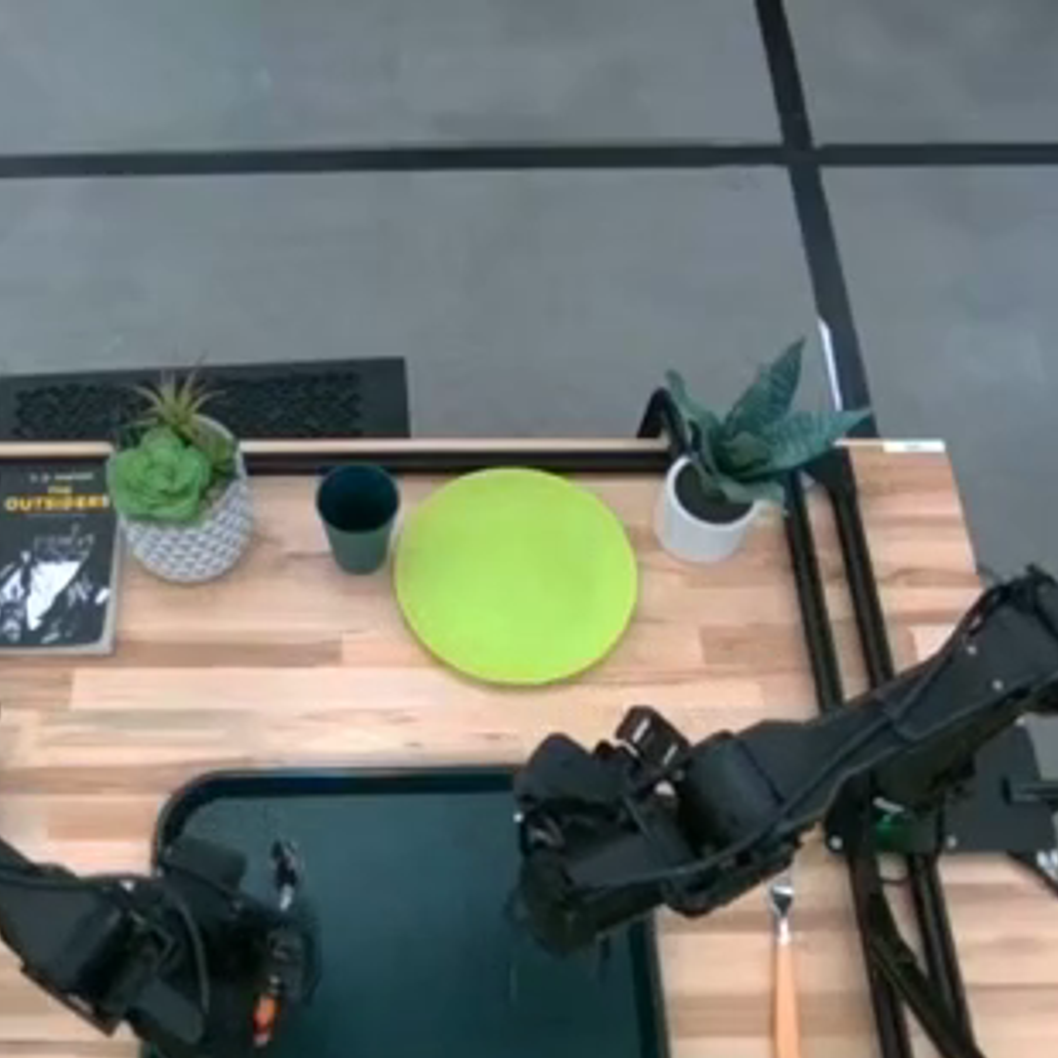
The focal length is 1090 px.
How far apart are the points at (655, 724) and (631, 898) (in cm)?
17.7
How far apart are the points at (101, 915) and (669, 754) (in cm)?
40.6
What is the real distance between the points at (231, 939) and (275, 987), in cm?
5.2
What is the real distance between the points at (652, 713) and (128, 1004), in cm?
41.1
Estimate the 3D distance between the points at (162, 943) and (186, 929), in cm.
6.1
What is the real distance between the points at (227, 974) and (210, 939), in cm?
3.9
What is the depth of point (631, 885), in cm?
63.2
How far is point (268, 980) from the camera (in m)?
0.81
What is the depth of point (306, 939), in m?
0.81
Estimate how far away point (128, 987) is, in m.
0.72
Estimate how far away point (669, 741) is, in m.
0.78
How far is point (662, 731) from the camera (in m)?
0.78
